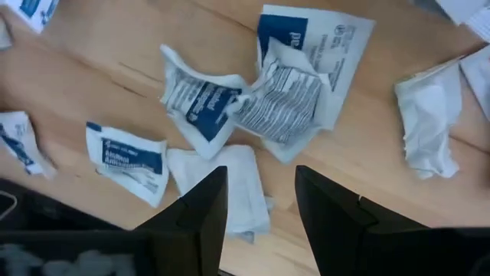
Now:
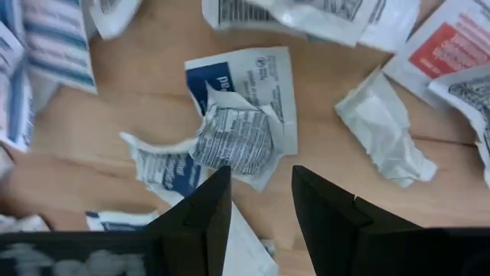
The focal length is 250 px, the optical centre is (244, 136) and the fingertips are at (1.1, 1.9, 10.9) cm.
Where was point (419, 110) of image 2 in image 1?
[471, 111]
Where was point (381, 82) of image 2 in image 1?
[452, 73]
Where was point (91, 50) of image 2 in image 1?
out of view
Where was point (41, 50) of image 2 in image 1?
out of view
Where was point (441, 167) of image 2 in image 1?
[461, 169]
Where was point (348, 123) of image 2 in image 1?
[401, 104]
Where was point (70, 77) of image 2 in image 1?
out of view
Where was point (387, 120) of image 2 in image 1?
[439, 112]
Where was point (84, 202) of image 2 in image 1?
[86, 112]
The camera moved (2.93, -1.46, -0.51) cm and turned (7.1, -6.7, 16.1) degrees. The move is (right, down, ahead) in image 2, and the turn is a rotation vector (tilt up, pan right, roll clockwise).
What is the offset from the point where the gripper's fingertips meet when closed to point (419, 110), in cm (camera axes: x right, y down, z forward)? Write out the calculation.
In image 1: (471, 111)
Lens distortion: small
Corrected for the turn = (471, 111) rotated by (-7.1, 6.7, -16.1) degrees = (511, 68)
Disparity in x = 511 − 419 = 92 px
Pixels from centre = 511 − 244 = 267 px
Depth = (focal length × move right − pixels from centre × move ahead) / disparity = (250 × 2.93 − 267 × (-0.51)) / 92 = (732.5 − (-136.17)) / 92 = 868.67 / 92 = 9.4 cm
Right of the camera = (x − centre x) × depth / focal length = (419 − 244) × 9.4 / 250 = 6.6 cm
Down from the camera = (y − centre y) × depth / focal length = (110 − 136) × 9.4 / 250 = -1.0 cm
Offset = (right, down, depth) − fingertips = (6.6, -1.0, 9.4) − (1.1, 1.9, 10.9) = (5.5, -2.9, -1.5) cm
Between the fingers? no
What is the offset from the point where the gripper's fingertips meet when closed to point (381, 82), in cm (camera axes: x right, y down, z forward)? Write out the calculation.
In image 1: (452, 73)
Lens distortion: small
Corrected for the turn = (452, 73) rotated by (-7.1, 6.7, -16.1) degrees = (472, 37)
Disparity in x = 472 − 381 = 91 px
Pixels from centre = 472 − 244 = 228 px
Depth = (focal length × move right − pixels from centre × move ahead) / disparity = (250 × 2.93 − 228 × (-0.51)) / 91 = (732.5 − (-116.28)) / 91 = 848.78 / 91 = 9.3 cm
Right of the camera = (x − centre x) × depth / focal length = (381 − 244) × 9.3 / 250 = 5.1 cm
Down from the camera = (y − centre y) × depth / focal length = (82 − 136) × 9.3 / 250 = -2.0 cm
Offset = (right, down, depth) − fingertips = (5.1, -2.0, 9.3) − (1.1, 1.9, 10.9) = (4.0, -3.9, -1.6) cm
Between the fingers? no
